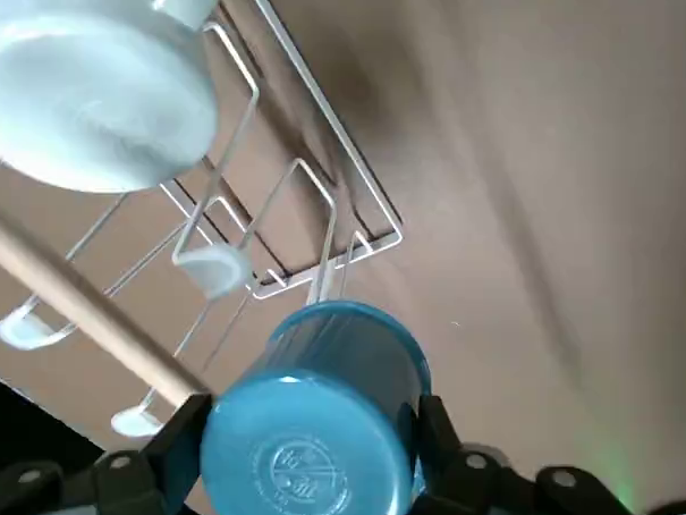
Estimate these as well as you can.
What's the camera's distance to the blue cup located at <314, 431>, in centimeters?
Roughly 11.8 cm from the viewpoint.
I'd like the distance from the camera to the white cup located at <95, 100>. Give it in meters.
0.113 m, roughly.
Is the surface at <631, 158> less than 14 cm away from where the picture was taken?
No.
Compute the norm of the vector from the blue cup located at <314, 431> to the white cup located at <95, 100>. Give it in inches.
Straight line: 4.1 in.
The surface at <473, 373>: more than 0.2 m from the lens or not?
Yes.
